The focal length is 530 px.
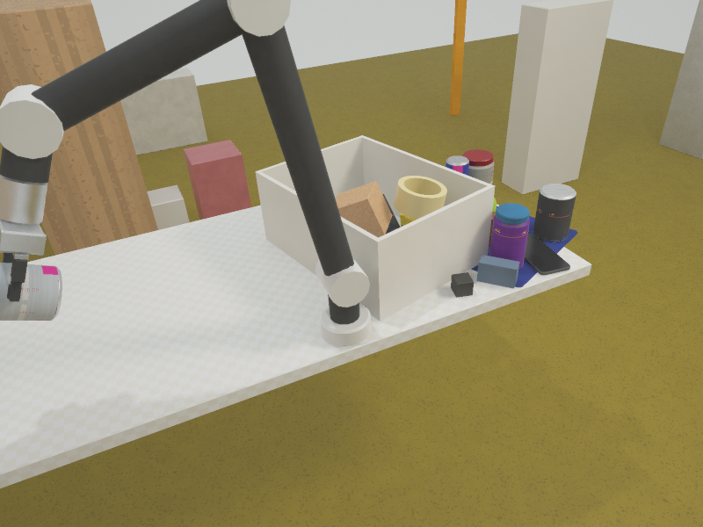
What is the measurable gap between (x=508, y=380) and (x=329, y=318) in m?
1.034

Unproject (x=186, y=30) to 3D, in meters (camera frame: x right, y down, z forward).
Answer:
(-0.189, -0.267, 0.608)

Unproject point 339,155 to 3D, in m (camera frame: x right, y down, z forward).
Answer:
(-0.028, -0.255, 1.261)

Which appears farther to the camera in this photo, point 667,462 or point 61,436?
point 667,462

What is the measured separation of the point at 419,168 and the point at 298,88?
0.526m

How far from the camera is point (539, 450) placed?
1.526 metres

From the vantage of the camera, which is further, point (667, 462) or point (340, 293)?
point (667, 462)

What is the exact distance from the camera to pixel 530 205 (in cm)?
274.9

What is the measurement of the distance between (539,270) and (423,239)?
27.6cm

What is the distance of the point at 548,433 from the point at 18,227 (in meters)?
1.462

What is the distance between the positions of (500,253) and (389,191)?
33.8 cm

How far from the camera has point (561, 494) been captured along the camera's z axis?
140.8cm

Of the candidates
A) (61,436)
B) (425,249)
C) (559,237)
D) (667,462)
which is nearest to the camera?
(61,436)

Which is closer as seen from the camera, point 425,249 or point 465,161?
point 425,249

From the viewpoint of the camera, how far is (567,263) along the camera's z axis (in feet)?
3.540

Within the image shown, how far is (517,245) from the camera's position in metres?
1.036

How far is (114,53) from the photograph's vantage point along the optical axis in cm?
61.4

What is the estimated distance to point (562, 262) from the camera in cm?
108.2

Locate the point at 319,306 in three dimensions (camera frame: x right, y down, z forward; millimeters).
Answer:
(-61, 83, 1015)

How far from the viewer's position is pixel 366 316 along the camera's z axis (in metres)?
0.929

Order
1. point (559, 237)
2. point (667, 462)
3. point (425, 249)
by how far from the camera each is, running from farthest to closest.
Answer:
point (667, 462) > point (559, 237) > point (425, 249)

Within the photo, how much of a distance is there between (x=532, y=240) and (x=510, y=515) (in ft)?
2.397

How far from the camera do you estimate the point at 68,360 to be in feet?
3.040
